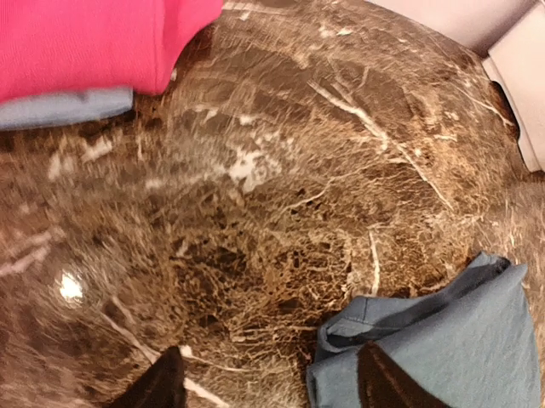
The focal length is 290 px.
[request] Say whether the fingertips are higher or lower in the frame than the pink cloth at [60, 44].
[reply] Lower
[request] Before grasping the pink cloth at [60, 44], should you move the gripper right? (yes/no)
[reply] No
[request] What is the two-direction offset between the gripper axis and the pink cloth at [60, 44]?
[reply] Left 9.9 centimeters, up 11.6 centimeters
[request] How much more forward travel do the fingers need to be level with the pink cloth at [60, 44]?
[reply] 5.8 centimeters
